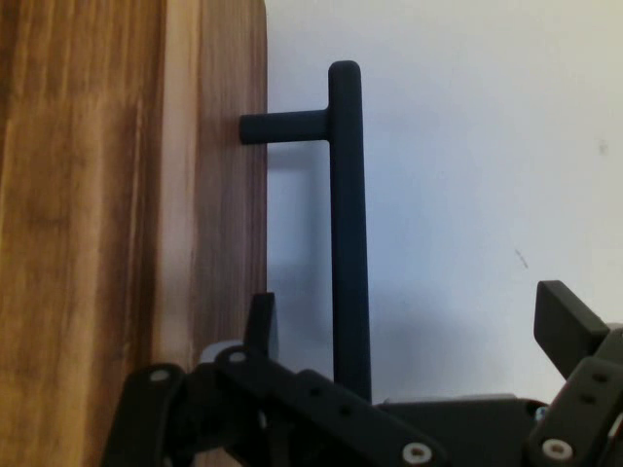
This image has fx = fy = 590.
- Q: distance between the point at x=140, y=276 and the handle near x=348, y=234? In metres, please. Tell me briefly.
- Somewhere around 0.099m.
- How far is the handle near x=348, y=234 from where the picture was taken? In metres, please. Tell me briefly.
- Close to 0.250m.
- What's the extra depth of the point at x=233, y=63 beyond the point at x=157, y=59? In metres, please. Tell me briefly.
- The point at x=233, y=63 is 0.055m farther back.
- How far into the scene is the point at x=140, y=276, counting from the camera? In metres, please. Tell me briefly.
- The point at x=140, y=276 sits about 0.178m away.
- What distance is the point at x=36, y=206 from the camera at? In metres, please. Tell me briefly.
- It's 0.188m away.
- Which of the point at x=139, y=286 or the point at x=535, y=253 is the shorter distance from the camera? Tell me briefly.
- The point at x=139, y=286, it seems.
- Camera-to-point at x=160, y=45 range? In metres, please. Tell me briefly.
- The camera is 0.193m from the point at x=160, y=45.
